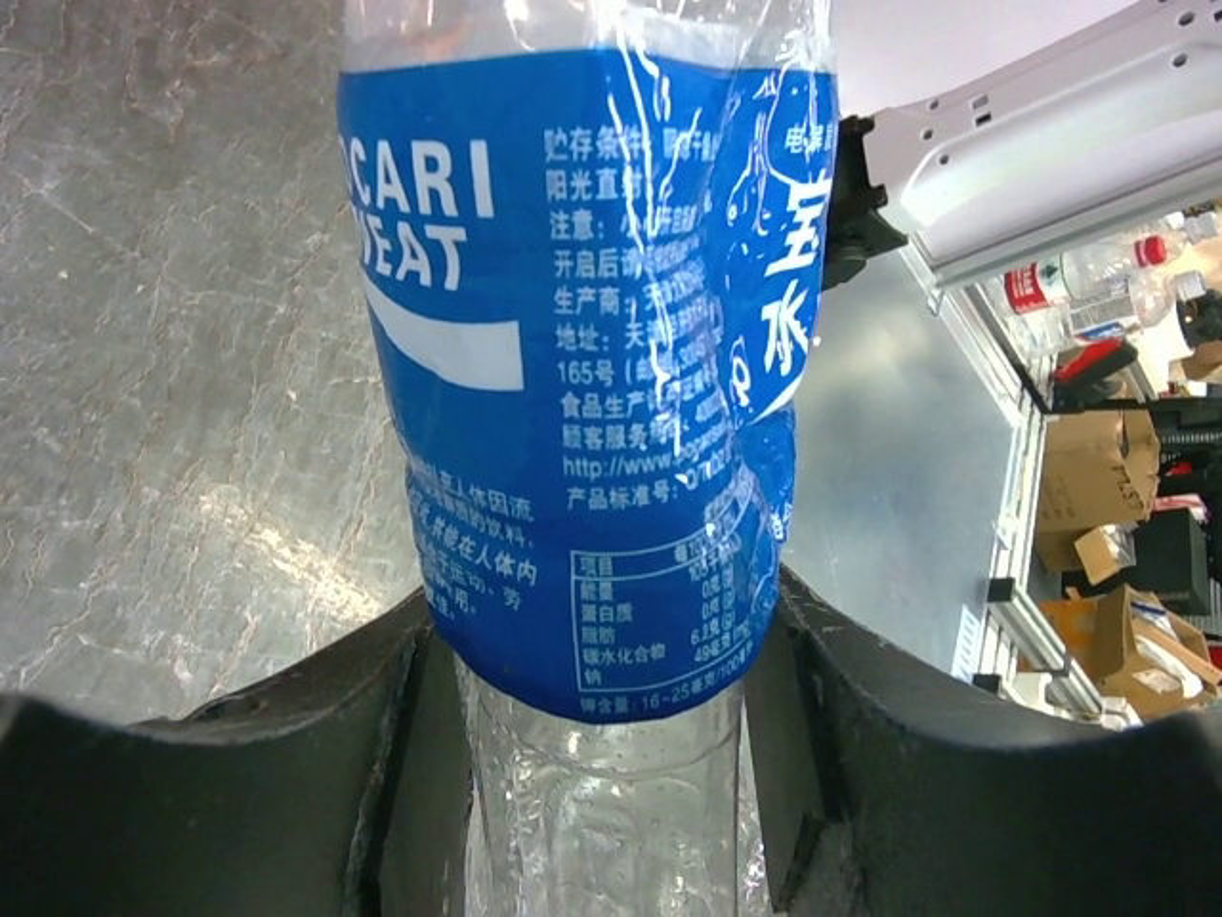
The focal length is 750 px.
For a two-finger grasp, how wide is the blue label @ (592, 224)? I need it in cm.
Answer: 4.2 cm
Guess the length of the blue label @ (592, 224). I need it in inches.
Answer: 2.4 in
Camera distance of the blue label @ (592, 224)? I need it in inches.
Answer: 2.3 in
